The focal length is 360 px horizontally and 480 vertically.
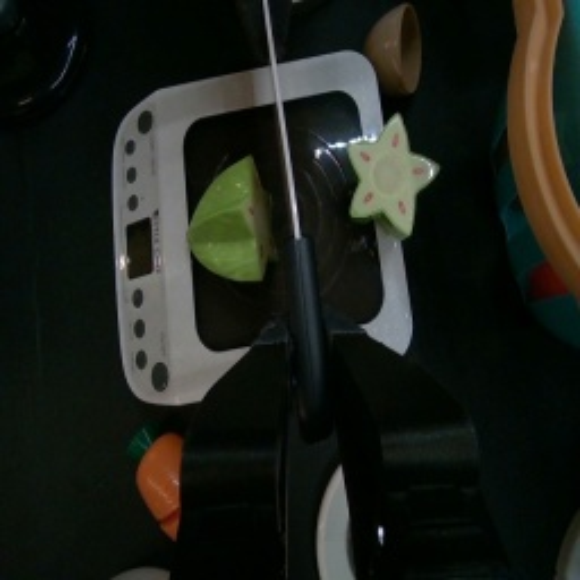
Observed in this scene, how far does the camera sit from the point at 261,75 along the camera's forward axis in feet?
0.830

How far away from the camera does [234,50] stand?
0.275 metres

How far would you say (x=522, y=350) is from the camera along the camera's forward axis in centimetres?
22.9
